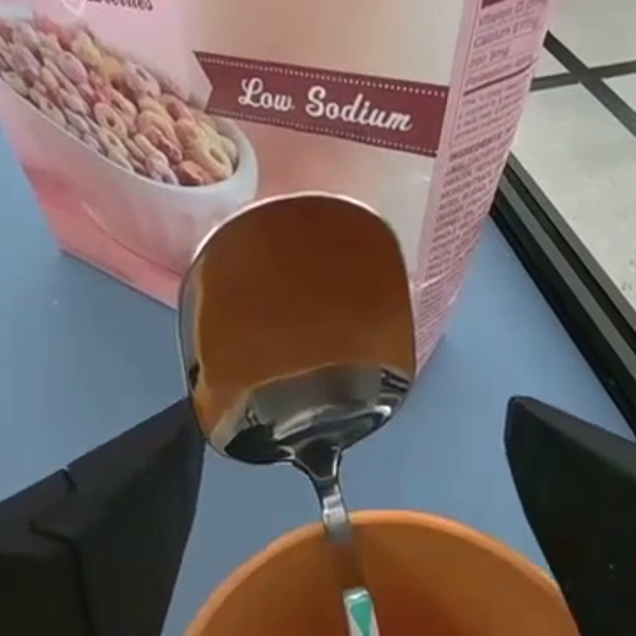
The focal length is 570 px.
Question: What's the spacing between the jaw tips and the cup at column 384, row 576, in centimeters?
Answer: 3.4

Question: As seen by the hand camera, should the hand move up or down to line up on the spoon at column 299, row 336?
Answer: up

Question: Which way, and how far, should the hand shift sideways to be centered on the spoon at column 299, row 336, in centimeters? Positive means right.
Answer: -1.0

